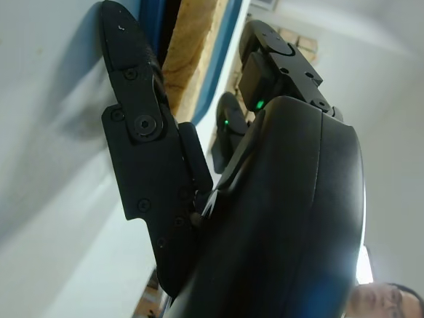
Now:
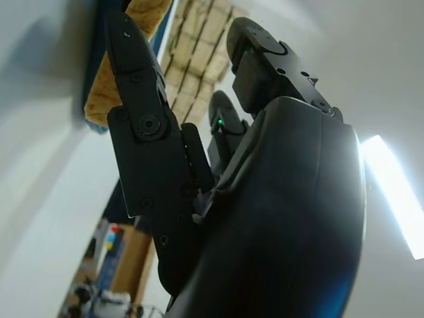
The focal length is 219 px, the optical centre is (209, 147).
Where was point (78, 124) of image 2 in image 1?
hidden
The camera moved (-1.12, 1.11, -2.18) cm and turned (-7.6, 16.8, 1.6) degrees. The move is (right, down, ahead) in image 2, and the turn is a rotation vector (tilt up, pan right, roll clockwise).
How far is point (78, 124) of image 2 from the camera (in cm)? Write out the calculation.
In image 1: hidden, so can't triangulate
Depth by eye: about 15.8 cm
